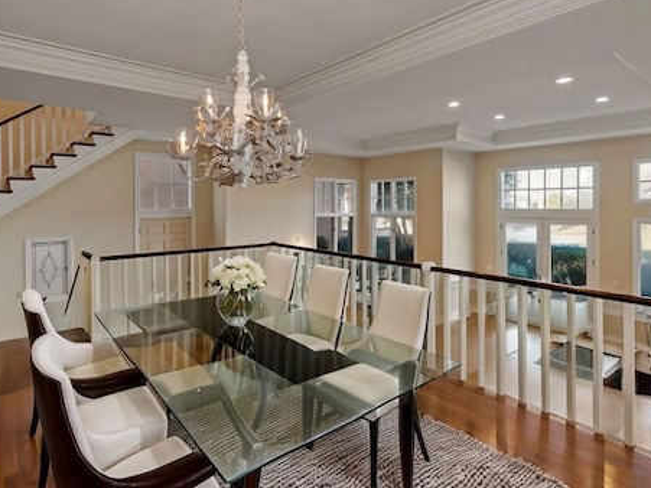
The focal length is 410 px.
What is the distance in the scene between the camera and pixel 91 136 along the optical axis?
5.13 m

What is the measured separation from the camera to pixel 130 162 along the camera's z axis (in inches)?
227

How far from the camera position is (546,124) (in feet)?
20.8

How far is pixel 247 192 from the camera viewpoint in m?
6.43

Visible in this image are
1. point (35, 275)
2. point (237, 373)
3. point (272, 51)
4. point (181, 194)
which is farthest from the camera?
point (181, 194)

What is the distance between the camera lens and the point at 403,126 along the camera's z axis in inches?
246

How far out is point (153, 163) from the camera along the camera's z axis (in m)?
6.03

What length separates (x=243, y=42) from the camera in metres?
3.13

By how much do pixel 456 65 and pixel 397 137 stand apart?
3.54 meters

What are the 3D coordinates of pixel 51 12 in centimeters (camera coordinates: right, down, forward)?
(-187, -158, 260)

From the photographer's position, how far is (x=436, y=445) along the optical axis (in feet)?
8.61

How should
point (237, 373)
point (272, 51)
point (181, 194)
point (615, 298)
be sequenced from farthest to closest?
point (181, 194)
point (272, 51)
point (615, 298)
point (237, 373)

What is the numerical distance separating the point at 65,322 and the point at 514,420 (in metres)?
5.06

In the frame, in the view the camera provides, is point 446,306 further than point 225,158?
Yes

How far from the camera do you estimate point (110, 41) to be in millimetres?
3065

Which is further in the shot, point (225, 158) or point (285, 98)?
point (285, 98)

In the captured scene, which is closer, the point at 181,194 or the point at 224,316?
the point at 224,316

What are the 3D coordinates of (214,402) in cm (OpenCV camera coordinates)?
(-51, 72, 184)

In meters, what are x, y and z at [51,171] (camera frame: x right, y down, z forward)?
(-3.35, -0.89, 4.69)

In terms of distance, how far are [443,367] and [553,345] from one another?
5.36m

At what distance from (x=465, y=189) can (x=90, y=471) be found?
24.1ft

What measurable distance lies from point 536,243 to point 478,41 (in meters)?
5.21

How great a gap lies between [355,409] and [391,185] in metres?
6.45
